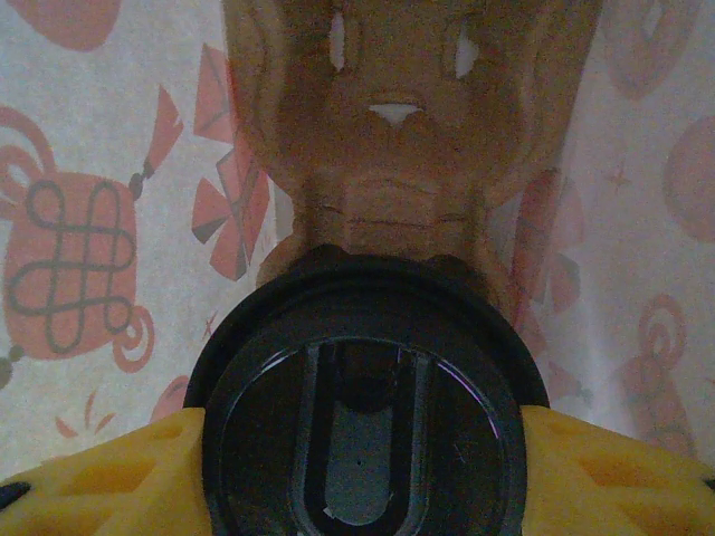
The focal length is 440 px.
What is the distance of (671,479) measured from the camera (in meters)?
0.063

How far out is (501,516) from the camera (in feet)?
0.251

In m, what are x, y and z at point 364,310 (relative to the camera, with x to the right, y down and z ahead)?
(0.001, 0.008, 0.080)

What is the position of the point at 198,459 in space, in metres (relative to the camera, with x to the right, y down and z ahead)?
(-0.028, 0.034, 0.077)

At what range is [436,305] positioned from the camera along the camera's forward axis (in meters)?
0.089

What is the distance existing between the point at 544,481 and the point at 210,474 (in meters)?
0.058

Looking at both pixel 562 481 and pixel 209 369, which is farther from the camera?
pixel 209 369

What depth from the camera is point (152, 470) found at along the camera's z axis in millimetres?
68

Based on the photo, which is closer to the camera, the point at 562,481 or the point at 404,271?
the point at 562,481

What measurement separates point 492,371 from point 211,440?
0.054 m

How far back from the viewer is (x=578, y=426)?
0.081 meters

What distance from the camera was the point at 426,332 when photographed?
7.8 centimetres

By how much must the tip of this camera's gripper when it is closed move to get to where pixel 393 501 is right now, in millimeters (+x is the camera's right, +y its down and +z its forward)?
(5, 7, -15)

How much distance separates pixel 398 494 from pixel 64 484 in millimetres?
53

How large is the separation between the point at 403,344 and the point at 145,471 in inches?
1.86

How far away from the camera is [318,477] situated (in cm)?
7.9

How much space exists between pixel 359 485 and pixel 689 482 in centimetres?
5.1

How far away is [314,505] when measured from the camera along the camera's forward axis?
7.8cm

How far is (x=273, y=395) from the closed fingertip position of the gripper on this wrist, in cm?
2.5

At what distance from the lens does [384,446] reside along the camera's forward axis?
0.079 metres

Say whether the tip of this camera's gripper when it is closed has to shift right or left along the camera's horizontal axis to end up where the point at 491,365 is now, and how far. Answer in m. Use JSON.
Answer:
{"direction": "right", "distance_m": 0.023}

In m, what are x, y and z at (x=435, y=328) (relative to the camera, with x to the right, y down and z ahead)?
(0.014, 0.011, 0.079)
